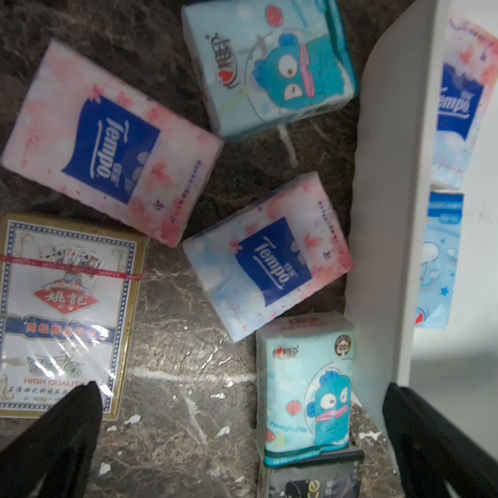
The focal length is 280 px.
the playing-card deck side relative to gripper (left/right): left
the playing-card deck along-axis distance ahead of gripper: 1.4 inches
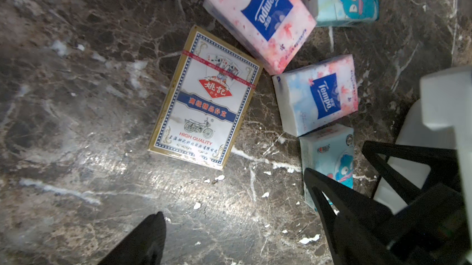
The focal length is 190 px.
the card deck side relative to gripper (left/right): left
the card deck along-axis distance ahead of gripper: 2.7 inches
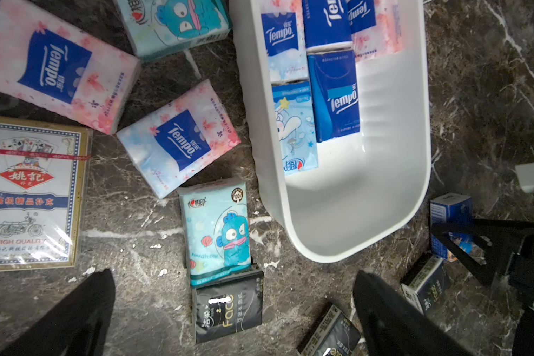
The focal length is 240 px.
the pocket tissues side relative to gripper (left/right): right
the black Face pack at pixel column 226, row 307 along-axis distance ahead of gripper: 2.4 inches
